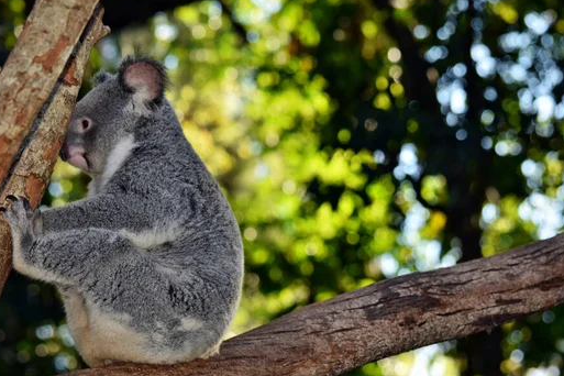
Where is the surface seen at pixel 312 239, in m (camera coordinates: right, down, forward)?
(0.29, 0.48, 7.51)

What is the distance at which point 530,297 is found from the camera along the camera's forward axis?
389 cm

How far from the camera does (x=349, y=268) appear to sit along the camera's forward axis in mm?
6674

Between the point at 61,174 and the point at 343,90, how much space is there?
303 cm

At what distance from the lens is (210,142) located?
10.8 meters

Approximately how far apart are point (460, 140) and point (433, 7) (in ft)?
5.06

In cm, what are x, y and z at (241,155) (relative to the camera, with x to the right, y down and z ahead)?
(-59, -47, 1157)

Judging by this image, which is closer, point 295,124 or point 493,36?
point 493,36

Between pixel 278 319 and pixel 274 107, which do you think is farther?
pixel 274 107

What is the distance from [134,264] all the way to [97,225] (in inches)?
8.5

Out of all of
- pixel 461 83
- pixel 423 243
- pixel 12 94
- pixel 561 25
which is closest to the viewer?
pixel 12 94

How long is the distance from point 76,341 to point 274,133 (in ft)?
20.1

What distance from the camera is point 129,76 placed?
3585 mm

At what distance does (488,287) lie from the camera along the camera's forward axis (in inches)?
150

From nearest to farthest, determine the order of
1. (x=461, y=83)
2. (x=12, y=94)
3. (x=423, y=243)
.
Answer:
(x=12, y=94)
(x=461, y=83)
(x=423, y=243)

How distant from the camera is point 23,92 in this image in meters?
2.37

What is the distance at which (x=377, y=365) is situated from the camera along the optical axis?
6958 mm

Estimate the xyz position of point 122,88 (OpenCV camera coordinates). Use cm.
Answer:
(-72, -45, 361)

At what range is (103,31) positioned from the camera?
3.34m

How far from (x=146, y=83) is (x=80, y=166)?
47 cm

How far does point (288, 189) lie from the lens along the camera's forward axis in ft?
29.8

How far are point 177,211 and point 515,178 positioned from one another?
3734mm

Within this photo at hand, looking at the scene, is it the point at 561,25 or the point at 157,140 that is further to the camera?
the point at 561,25
